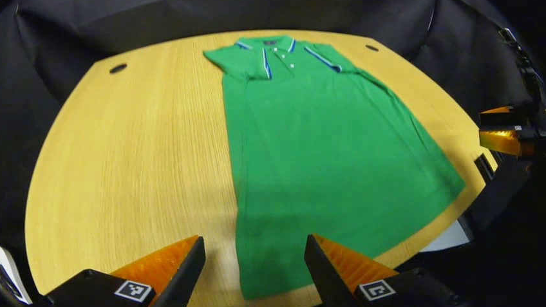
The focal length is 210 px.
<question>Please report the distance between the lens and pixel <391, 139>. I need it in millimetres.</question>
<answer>around 287 mm</answer>
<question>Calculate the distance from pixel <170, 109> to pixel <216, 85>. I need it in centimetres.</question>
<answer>around 9.4 cm</answer>
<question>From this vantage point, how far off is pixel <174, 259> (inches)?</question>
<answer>around 3.9 in</answer>
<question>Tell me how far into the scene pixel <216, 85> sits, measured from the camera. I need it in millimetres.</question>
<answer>around 330 mm</answer>
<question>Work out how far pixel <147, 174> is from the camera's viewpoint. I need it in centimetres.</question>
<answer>around 21.2 cm</answer>
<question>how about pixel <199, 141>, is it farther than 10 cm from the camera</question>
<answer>yes</answer>
